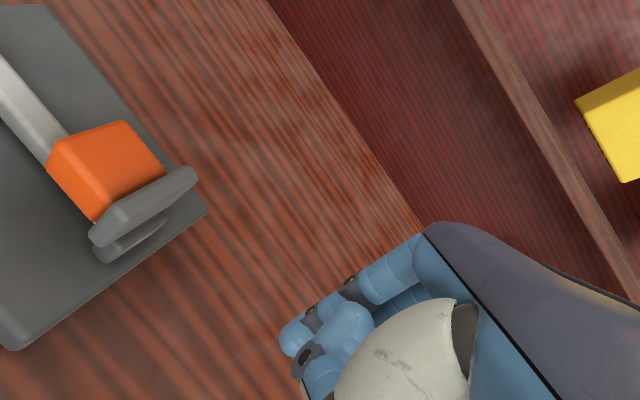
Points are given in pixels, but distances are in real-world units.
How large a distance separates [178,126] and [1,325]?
195mm

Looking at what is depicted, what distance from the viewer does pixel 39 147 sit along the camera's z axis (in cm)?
16.6

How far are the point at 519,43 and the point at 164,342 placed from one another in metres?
1.20

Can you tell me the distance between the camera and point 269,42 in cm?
46.4

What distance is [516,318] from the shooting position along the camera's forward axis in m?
0.06

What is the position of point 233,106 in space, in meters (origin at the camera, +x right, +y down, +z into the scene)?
(-0.090, -0.097, 0.362)

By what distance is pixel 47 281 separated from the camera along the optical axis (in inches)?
6.19

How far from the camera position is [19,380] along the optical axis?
17.0cm

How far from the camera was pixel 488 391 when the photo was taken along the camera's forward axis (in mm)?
61

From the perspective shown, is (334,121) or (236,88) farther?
(334,121)

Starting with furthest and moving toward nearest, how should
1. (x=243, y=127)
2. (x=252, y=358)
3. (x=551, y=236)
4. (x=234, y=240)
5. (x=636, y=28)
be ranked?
(x=551, y=236) > (x=636, y=28) > (x=243, y=127) > (x=234, y=240) > (x=252, y=358)

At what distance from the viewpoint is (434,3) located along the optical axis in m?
1.07

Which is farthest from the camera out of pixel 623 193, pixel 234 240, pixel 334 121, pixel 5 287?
pixel 623 193

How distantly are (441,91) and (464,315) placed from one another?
1.23m

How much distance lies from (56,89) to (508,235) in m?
1.42

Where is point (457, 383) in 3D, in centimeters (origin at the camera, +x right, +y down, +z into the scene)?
(2.7, 3.6, 6.9)

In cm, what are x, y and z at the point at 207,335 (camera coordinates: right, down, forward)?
(-7.9, 9.5, 24.5)

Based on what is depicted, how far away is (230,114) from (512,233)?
4.154 feet

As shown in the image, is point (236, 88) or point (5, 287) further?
point (236, 88)

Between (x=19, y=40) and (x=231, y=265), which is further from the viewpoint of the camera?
(x=231, y=265)

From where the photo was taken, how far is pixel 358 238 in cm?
42.5

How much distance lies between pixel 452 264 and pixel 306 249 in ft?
0.88

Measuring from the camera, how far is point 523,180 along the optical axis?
3.944ft
